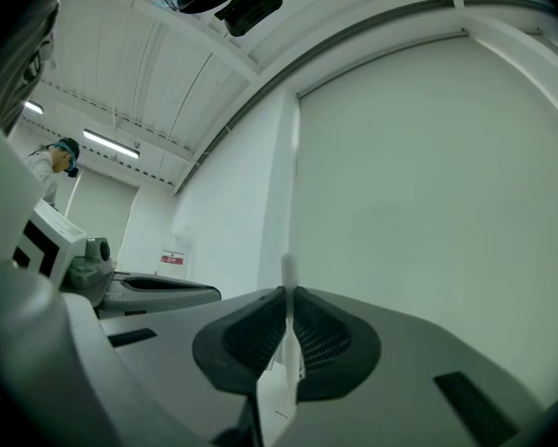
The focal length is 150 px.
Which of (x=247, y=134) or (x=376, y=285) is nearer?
(x=376, y=285)

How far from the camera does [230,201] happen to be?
937 millimetres

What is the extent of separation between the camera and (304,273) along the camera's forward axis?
0.612 meters

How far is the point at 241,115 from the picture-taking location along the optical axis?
1.537 m

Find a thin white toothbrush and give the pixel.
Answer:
(289,272)

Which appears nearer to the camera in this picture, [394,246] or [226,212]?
[394,246]

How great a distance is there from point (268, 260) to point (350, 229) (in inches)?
13.78

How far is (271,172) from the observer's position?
705 mm

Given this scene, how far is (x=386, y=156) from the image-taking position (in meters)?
0.478

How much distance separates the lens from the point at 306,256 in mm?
628

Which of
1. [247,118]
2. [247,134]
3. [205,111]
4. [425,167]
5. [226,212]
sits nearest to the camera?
[425,167]

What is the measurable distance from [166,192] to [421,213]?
4941mm

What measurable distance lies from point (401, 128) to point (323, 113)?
53.5cm

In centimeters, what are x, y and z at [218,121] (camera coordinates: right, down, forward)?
(-74.7, -121.4, 151.6)

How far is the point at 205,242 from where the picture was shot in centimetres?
107.0

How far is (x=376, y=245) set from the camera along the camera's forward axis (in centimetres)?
44.4

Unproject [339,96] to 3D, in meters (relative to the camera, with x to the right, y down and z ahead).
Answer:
(0.389, -0.832, 0.744)

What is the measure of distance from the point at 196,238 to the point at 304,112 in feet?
4.552
